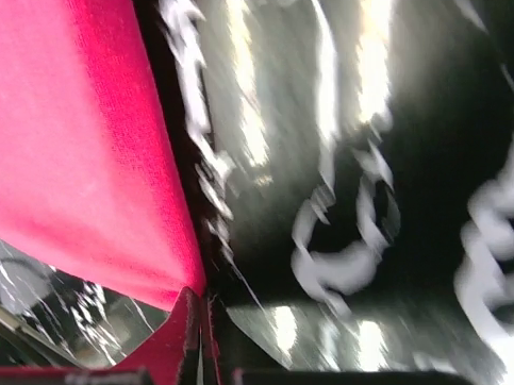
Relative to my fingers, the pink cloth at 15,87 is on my left.
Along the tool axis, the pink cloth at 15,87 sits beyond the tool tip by 5 cm.
